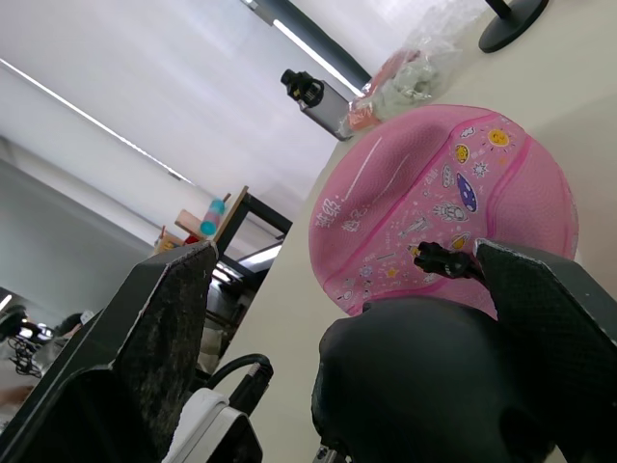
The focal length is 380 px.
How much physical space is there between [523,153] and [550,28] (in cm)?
33.3

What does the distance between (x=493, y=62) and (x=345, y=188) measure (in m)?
0.356

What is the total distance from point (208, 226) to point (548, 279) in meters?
1.440

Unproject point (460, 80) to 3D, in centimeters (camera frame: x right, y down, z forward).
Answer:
(21.5, -20.9, 53.3)

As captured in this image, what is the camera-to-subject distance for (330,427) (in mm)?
75

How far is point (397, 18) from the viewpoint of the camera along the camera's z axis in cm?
79.6

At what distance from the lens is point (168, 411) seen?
70mm

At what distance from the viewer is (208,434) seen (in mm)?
159

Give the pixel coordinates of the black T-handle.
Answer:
(425, 386)

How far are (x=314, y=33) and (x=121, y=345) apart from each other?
101.9 cm

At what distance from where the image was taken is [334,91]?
2.632ft

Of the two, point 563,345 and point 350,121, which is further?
point 350,121

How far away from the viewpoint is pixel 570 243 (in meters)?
0.194

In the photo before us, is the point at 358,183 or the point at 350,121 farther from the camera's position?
the point at 350,121

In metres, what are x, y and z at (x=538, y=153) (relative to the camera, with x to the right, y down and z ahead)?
(0.121, -0.039, 0.198)

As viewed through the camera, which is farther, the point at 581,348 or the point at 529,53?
the point at 529,53

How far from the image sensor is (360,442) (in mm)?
68

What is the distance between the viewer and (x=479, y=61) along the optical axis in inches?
20.39

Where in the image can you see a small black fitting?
(439, 258)
